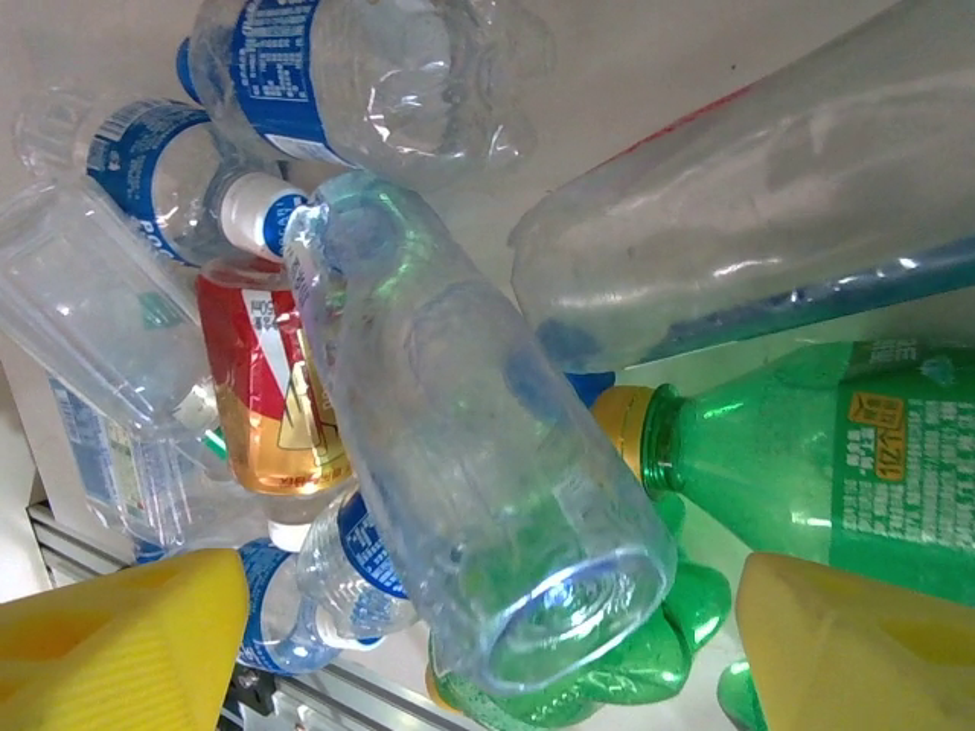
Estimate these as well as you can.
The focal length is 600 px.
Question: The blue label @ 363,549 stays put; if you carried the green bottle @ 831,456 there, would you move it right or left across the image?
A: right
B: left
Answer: B: left

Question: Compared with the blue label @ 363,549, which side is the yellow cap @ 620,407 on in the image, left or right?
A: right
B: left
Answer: A: right

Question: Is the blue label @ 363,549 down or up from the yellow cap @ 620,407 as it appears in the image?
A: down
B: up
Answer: A: down

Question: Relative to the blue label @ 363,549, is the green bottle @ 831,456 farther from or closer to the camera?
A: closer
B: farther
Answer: A: closer

